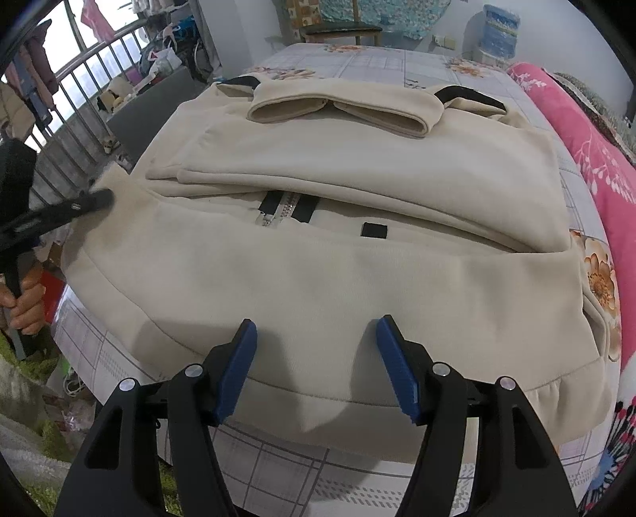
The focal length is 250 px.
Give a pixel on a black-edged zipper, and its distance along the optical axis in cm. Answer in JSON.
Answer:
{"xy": [284, 209], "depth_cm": 17.0}

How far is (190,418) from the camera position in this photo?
52 mm

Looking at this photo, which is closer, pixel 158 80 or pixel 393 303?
pixel 393 303

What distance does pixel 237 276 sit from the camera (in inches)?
5.49

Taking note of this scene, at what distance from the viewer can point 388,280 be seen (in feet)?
0.426

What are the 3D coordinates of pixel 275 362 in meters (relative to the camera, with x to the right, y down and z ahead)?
(-0.020, 0.050, 0.115)

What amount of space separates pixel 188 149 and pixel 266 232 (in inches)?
5.78

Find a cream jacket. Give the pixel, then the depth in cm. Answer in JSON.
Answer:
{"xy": [318, 278], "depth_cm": 13.5}

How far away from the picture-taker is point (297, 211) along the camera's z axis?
16.8 cm

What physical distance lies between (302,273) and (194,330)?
72 mm

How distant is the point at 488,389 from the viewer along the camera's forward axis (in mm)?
63

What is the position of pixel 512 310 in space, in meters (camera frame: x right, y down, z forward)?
(0.116, 0.028, 0.108)

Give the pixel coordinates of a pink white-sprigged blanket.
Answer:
[596, 158]

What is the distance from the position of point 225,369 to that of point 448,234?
14.8 centimetres

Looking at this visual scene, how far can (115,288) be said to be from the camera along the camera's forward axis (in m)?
0.147

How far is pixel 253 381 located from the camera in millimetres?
112

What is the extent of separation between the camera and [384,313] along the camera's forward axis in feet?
0.400

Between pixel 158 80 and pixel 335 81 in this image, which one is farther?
pixel 158 80

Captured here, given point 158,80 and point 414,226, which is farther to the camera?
point 158,80

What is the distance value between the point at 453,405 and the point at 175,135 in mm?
328

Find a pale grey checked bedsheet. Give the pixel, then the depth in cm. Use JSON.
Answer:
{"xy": [278, 457], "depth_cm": 10.2}
